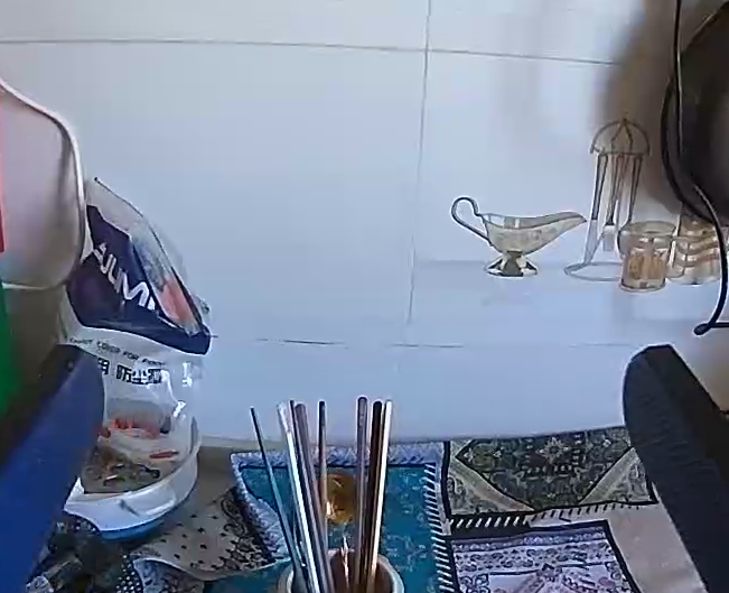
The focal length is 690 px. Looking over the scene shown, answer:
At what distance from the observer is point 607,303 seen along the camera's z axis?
68.3 centimetres

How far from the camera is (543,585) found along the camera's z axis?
603mm

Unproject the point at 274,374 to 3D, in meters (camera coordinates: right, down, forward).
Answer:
(-0.092, 0.082, 0.708)

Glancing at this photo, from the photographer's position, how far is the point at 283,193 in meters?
0.631

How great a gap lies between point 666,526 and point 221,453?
48.6 cm

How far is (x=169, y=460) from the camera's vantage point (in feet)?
1.985

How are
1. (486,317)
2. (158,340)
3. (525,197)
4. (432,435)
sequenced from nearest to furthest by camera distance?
1. (158,340)
2. (525,197)
3. (486,317)
4. (432,435)

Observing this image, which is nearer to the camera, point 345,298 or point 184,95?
point 184,95

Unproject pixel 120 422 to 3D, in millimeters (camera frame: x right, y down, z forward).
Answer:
(-217, 119, 589)

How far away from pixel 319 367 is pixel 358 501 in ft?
0.659

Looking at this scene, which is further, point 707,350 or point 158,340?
point 707,350

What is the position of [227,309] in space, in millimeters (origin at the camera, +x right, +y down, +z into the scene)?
(-135, 15, 678)

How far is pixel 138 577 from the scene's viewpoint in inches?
20.29

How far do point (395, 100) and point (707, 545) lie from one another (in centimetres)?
55.0

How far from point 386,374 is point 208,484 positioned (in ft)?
0.741

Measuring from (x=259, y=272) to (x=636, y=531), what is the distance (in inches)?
18.81

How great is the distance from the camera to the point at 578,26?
22.44 inches

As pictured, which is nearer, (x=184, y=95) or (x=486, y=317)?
(x=184, y=95)

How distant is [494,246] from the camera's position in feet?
2.148

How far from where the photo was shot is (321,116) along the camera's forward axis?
60.2 cm

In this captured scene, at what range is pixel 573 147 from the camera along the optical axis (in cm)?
61.7

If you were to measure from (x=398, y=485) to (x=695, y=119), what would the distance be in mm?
482

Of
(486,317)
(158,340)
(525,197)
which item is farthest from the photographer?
(486,317)
